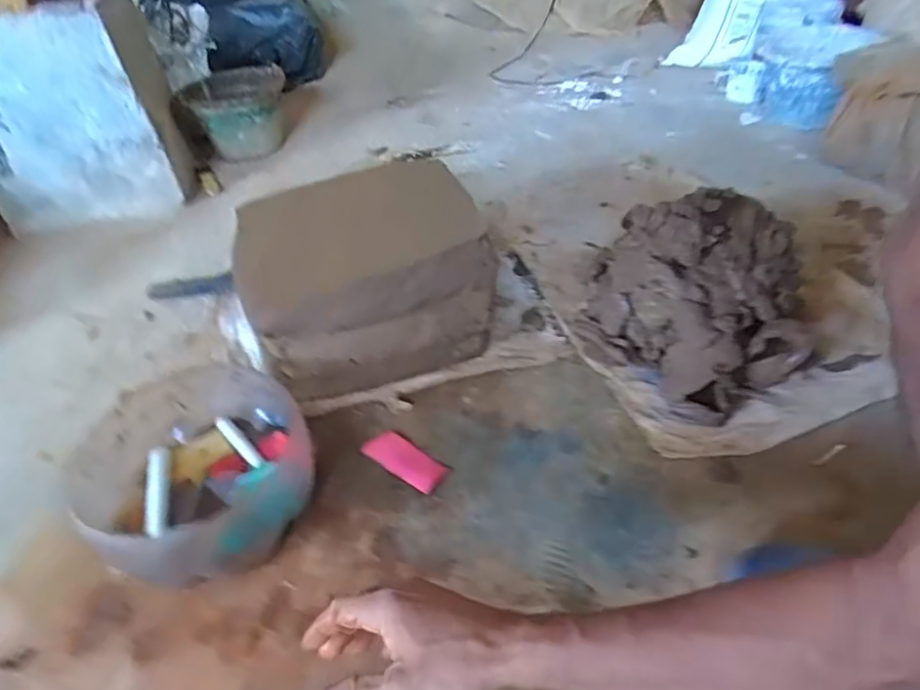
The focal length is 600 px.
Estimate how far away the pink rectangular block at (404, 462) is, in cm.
76.0
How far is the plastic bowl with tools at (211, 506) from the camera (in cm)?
69.9
